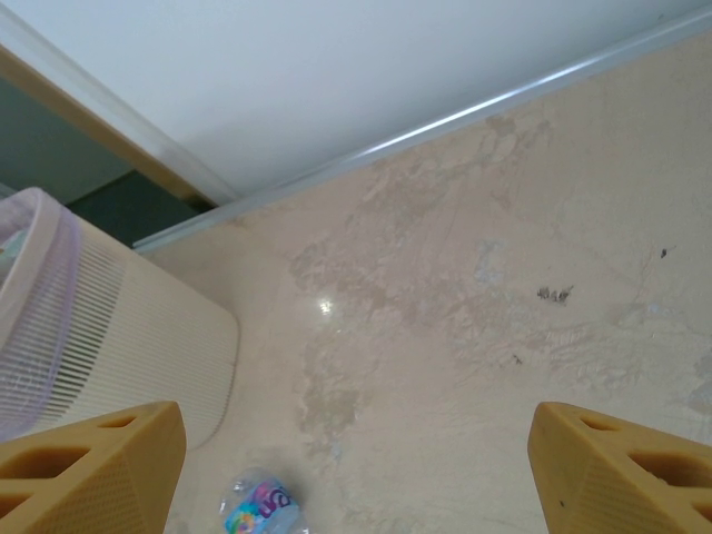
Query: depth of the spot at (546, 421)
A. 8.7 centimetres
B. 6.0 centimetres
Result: A
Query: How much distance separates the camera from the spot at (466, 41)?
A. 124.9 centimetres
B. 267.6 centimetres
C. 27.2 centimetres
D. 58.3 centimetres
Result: D
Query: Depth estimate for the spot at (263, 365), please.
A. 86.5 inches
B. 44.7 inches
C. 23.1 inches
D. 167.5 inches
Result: C
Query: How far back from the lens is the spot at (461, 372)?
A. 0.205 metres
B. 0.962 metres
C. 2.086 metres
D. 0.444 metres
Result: D
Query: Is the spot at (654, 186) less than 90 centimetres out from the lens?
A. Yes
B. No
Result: A
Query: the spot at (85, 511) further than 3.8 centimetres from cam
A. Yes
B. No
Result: A
